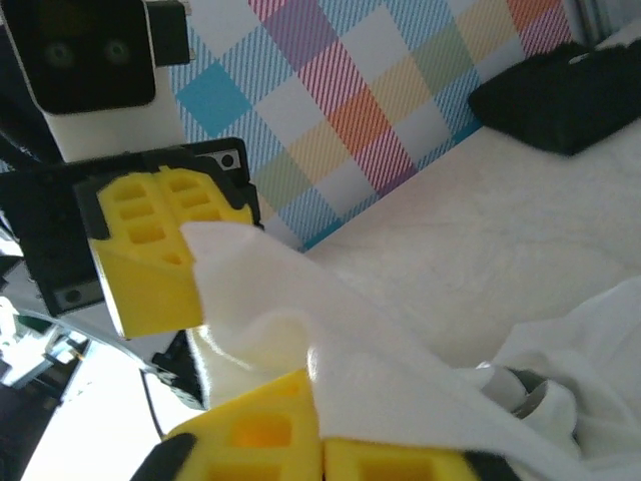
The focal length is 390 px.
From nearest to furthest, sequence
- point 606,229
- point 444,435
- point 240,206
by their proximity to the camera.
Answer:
point 444,435, point 240,206, point 606,229

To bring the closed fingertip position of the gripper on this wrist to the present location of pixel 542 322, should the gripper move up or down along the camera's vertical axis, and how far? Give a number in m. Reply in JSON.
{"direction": "down", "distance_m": 0.039}

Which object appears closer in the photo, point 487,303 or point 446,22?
point 487,303

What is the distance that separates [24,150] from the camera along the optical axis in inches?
7.99

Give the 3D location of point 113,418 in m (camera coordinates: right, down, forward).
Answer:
(-0.370, 0.323, 0.714)

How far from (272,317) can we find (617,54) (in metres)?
0.638

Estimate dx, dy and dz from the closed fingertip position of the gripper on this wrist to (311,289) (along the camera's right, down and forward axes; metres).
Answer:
(-0.002, -0.024, 0.002)

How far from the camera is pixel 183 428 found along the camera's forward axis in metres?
0.066

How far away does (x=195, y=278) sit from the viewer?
0.342 ft

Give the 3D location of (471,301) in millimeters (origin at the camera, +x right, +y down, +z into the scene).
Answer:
(169, 64, 427)

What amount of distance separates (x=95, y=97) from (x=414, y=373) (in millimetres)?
145

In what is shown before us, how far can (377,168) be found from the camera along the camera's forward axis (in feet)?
2.398

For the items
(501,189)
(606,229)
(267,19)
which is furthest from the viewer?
(267,19)

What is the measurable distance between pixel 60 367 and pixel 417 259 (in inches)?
43.94

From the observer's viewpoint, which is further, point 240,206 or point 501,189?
point 501,189

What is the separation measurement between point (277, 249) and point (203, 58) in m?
0.585

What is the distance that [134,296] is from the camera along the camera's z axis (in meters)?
0.112

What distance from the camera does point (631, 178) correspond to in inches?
16.31

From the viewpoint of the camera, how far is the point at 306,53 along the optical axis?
618 millimetres

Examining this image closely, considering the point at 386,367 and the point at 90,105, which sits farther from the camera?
the point at 90,105

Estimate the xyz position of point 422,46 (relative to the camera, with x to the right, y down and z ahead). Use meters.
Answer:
(0.176, -0.324, 0.648)

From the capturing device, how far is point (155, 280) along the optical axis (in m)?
0.108

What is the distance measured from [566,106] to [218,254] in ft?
1.793

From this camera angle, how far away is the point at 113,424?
0.696 metres

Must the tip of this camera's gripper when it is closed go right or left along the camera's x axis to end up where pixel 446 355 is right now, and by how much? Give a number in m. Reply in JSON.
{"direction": "right", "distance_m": 0.131}

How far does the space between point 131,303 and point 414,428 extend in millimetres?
86

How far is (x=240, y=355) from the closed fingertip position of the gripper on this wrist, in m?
0.023
